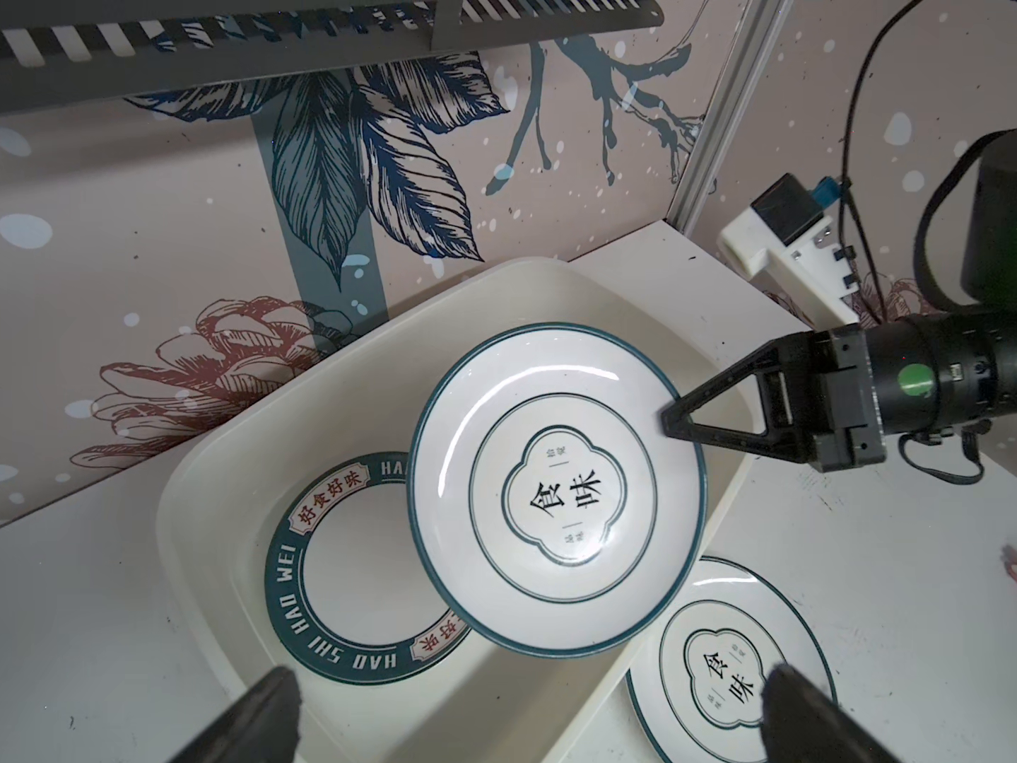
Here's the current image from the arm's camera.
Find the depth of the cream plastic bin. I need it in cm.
33.8 cm

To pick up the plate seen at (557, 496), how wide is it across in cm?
17.7 cm

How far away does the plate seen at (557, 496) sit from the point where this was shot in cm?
28.6 cm

